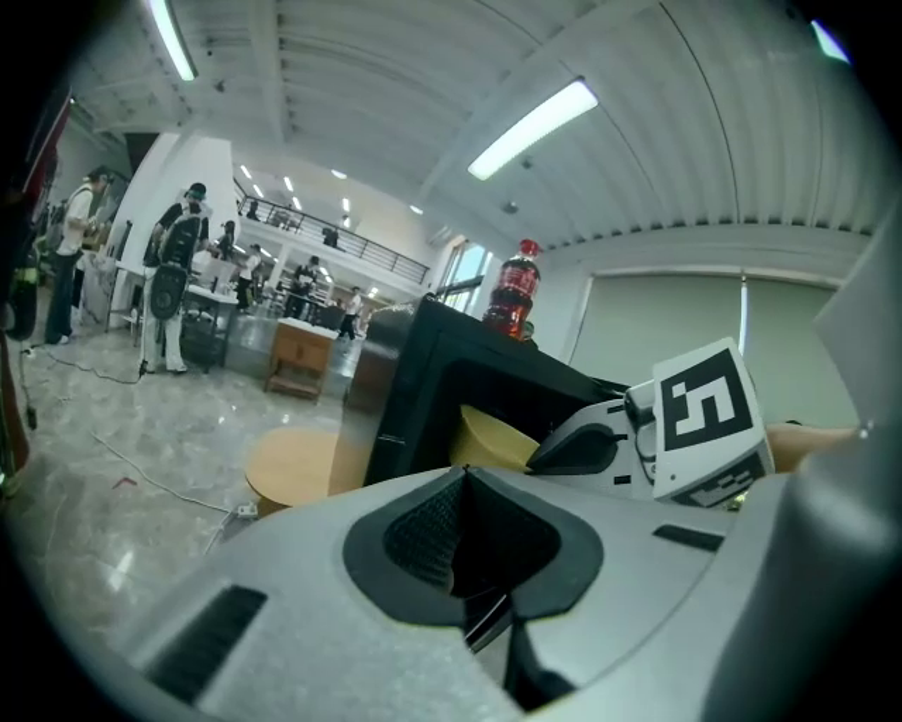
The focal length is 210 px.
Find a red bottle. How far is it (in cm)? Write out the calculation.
Pixel: (512, 286)
Edge pixels: (497, 280), (534, 293)
Apparent size = √((534 − 497)² + (293 − 280)²) = 39 px
True size ≈ 5.3 cm
Depth = focal length × true size / apparent size = 210 × 5.3 / 39 = 28.5 cm
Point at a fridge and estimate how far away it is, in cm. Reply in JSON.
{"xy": [423, 382], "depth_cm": 16.4}
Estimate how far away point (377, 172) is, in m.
1.94
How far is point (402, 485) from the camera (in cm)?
8.7
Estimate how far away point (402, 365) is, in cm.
15.8
